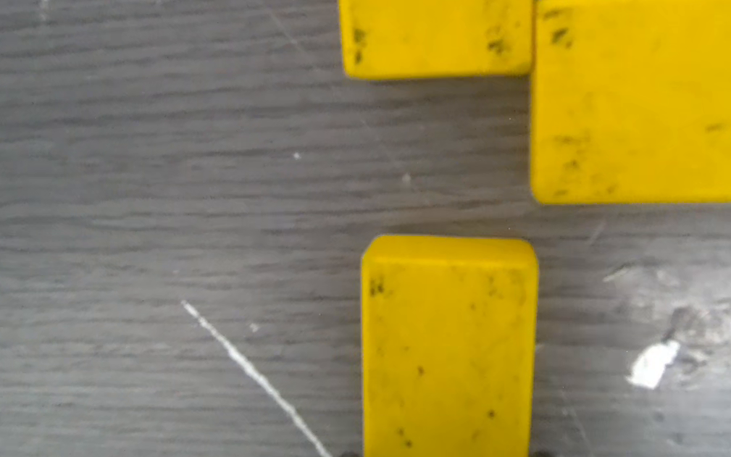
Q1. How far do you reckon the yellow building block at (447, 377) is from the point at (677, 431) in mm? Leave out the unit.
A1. 51

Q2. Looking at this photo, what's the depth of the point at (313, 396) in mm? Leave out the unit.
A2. 105

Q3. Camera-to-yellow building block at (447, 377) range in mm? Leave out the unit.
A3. 75

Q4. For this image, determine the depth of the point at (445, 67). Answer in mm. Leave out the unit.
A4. 70

